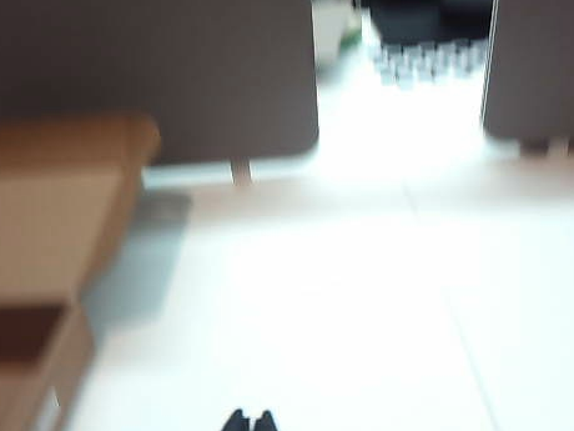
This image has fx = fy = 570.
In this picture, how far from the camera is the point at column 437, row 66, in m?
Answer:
Approximately 1.001 m
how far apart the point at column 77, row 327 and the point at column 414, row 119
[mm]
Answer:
Approximately 564 mm
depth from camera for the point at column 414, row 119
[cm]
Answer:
Approximately 83.1 cm
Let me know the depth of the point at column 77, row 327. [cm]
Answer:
Approximately 45.8 cm
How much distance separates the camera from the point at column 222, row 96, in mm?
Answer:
Approximately 648 mm
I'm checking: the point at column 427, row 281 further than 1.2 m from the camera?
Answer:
Nope
